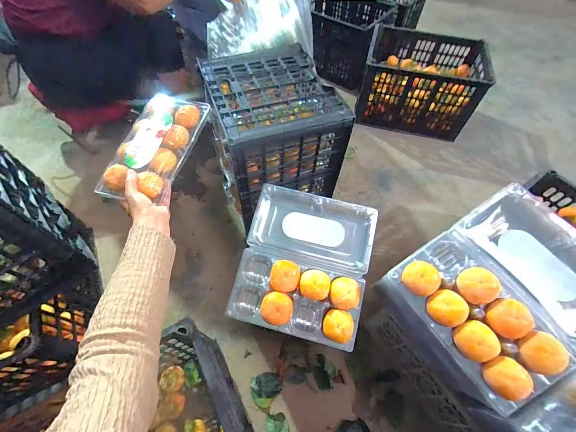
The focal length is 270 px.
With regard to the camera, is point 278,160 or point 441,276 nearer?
point 441,276

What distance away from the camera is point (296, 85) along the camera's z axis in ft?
2.245

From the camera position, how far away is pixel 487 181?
3.869ft

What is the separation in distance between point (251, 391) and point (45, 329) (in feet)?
1.658

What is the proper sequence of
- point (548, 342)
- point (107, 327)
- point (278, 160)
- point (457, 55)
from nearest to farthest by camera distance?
point (107, 327) → point (548, 342) → point (278, 160) → point (457, 55)

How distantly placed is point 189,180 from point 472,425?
1171mm

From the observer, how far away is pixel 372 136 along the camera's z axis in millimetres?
1307

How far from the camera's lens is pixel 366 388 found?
744mm

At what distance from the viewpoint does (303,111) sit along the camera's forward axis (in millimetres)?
668

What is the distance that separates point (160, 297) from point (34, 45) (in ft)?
3.699

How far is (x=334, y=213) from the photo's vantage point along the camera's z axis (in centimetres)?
60.6

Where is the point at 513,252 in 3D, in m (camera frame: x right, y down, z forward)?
(0.425, 0.068, 0.506)

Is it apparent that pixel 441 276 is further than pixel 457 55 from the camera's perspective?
No

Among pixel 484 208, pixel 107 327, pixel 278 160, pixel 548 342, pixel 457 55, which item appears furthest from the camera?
pixel 457 55

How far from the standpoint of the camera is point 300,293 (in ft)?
1.759

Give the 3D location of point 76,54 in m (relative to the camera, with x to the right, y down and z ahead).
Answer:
(-0.788, -0.601, 1.001)

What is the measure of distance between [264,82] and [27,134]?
1.222m

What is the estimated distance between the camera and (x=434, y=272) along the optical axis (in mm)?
464

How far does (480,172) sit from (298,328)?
114.5cm

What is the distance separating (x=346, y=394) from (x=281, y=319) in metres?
0.394

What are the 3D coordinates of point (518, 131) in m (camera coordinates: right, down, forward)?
(1.140, -0.419, 1.327)

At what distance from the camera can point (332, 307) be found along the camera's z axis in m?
0.525

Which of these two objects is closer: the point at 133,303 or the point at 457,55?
the point at 133,303
